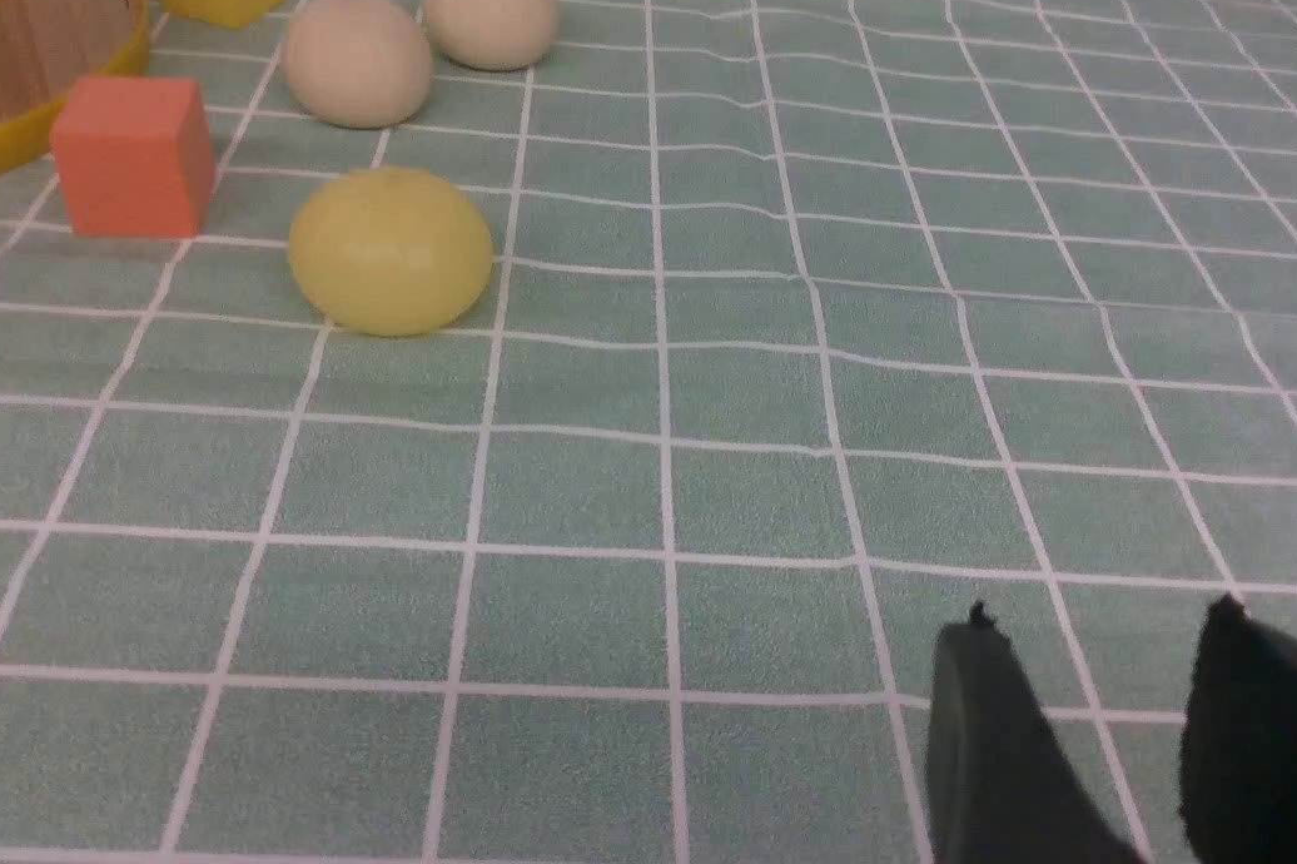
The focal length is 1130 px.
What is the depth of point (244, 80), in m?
0.424
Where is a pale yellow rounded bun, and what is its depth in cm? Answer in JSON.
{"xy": [391, 253], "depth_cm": 30.5}
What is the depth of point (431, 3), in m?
0.443
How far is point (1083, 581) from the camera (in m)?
0.279
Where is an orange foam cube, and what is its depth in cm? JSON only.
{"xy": [132, 155], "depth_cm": 32.9}
